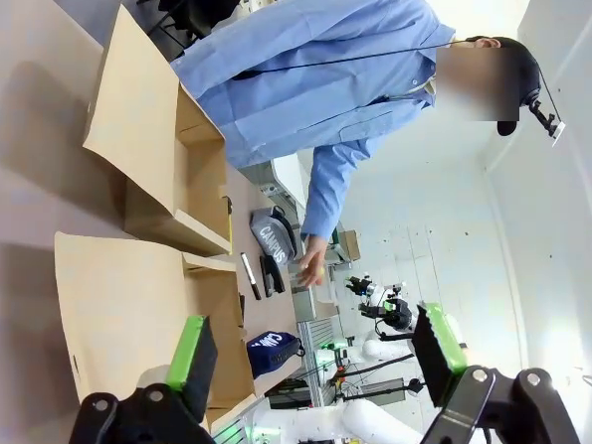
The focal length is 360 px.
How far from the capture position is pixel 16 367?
0.246 metres

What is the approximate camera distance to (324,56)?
0.774 meters

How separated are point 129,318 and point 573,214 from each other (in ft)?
9.140

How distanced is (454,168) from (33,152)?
3.970m

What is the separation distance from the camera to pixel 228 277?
61.9 cm

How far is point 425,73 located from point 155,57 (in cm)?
65.3

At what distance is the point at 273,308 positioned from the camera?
1.024 metres

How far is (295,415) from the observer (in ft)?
3.246

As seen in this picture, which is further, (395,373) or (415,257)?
(415,257)

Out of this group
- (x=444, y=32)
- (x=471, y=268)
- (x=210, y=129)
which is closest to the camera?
(x=210, y=129)

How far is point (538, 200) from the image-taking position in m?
2.561

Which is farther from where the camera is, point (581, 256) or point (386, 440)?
point (581, 256)

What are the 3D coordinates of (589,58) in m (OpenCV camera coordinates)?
(1.810, -1.022, 1.518)

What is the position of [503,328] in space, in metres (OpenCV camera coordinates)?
(2.073, 1.057, 3.079)

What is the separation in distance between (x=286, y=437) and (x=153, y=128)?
0.934 meters

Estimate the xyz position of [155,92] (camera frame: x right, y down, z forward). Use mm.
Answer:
(-190, -176, 443)

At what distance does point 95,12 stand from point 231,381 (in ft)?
5.829

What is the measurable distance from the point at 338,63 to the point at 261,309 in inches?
25.50

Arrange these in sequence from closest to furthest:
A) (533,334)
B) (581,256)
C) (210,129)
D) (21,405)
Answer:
(21,405)
(210,129)
(581,256)
(533,334)

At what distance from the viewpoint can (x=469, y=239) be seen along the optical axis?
3.414 m

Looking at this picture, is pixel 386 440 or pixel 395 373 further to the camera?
pixel 395 373

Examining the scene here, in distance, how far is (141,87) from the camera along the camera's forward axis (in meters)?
0.405

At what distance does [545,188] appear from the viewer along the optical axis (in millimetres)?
2422
